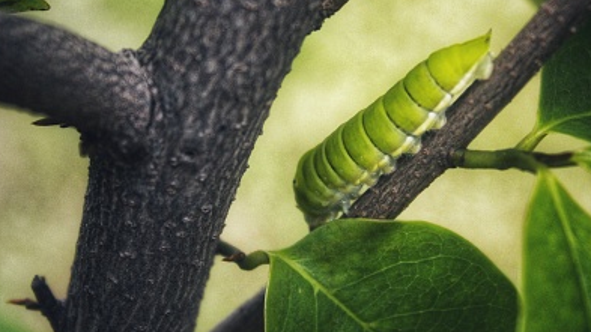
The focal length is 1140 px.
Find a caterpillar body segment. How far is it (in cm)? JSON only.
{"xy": [385, 131], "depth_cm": 19.6}
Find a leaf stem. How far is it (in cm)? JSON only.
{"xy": [509, 159], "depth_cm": 15.7}
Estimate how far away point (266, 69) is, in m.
0.156
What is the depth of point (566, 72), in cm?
17.7
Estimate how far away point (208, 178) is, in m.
0.161
